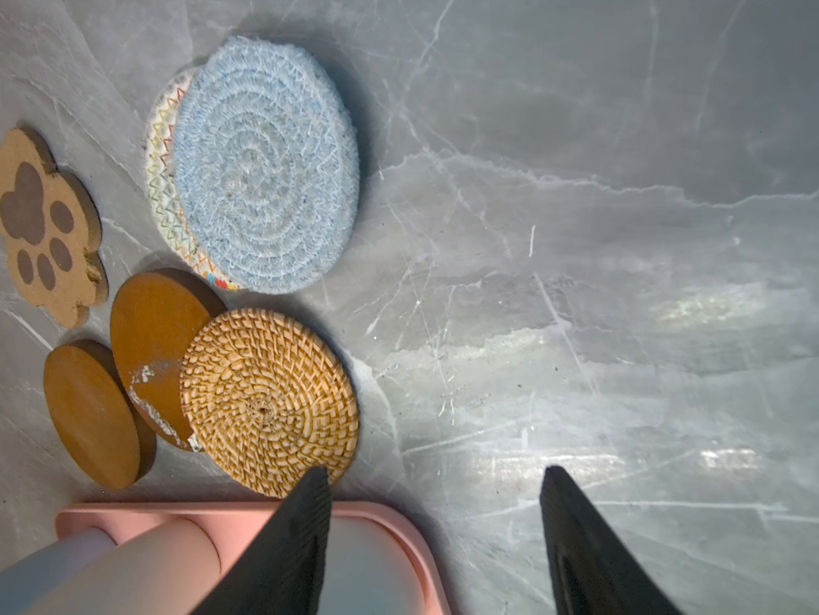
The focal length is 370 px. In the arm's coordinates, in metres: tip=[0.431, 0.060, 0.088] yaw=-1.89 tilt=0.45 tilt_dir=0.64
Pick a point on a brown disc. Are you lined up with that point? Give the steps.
Brown disc: pixel (165, 303)
Where the gripper would land: (500, 362)
Offset right in the picture ~ -0.194 m
Offset up in the picture ~ 0.008 m
Picture right, in the arm's axes = (cos(yaw), sin(yaw)) = (cos(-1.89), sin(-1.89)) = (-0.314, -0.949)
Picture up, in the arm's axes = (-sin(yaw), cos(yaw)) = (0.949, -0.314)
Move = offset right * picture right + offset up * picture up = -0.194 * (-0.314, -0.949) + 0.008 * (0.949, -0.314) = (0.069, 0.182) m
Goal = tip + move = (0.431, 0.060) + (0.069, 0.182) = (0.500, 0.242) m
Distance to move = sqrt(0.069**2 + 0.182**2) = 0.195 m
Lined up (within 0.02 m)? 0.195 >= 0.02, so no
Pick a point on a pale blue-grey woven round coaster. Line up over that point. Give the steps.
Pale blue-grey woven round coaster: pixel (264, 133)
Where the gripper would land: (500, 362)
Offset right in the picture ~ -0.105 m
Offset up in the picture ~ 0.093 m
Picture right, in the arm's axes = (cos(yaw), sin(yaw)) = (cos(-1.89), sin(-1.89)) = (-0.314, -0.949)
Picture up, in the arm's axes = (-sin(yaw), cos(yaw)) = (0.949, -0.314)
Move = offset right * picture right + offset up * picture up = -0.105 * (-0.314, -0.949) + 0.093 * (0.949, -0.314) = (0.121, 0.070) m
Goal = tip + move = (0.431, 0.060) + (0.121, 0.070) = (0.552, 0.130) m
Distance to move = sqrt(0.121**2 + 0.070**2) = 0.140 m
Lined up to begin with (within 0.02 m)? 0.140 >= 0.02, so no
